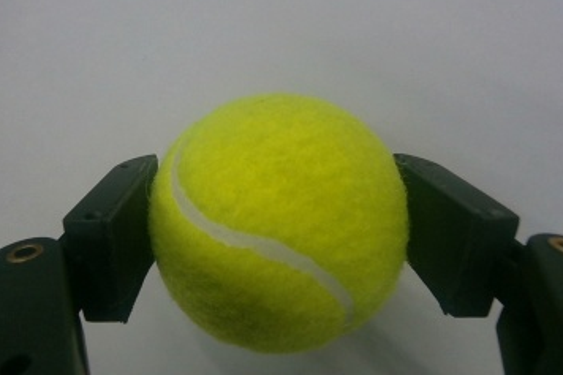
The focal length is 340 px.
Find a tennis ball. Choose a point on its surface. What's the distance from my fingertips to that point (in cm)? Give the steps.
Where the fingertips would meet: at (276, 211), depth ≈ 11.2 cm
Tennis ball: at (279, 214), depth ≈ 7.0 cm
Ahead = object depth − fingertip depth = 7.0 − 11.2 = -4.2 cm
Right of the fingertips ≈ -0.3 cm
Down from the fingertips ≈ -0.2 cm
Total distance = √(ahead² + right² + down²) = √((-4.2)² + (-0.3)² + (-0.2)²) = 4.2 cm
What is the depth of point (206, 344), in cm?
12.9
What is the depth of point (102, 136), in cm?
18.1
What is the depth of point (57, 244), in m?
0.071
